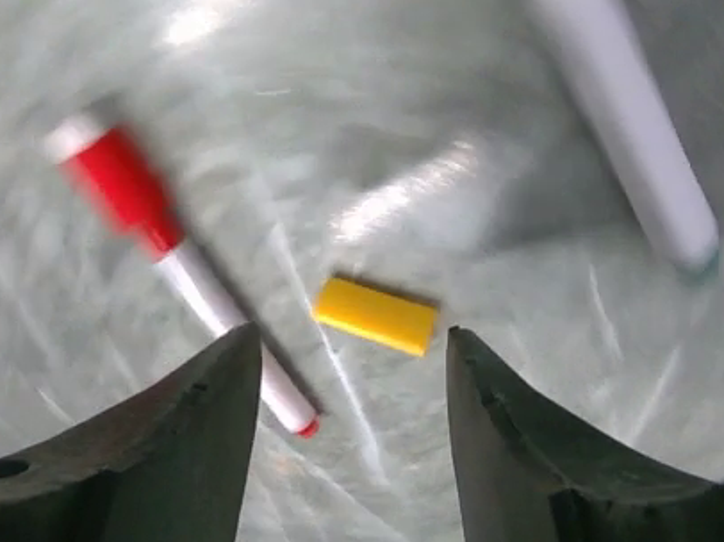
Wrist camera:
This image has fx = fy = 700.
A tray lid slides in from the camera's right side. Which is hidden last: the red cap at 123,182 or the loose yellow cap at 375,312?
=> The red cap.
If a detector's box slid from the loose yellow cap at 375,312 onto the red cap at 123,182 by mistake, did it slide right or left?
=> Left.
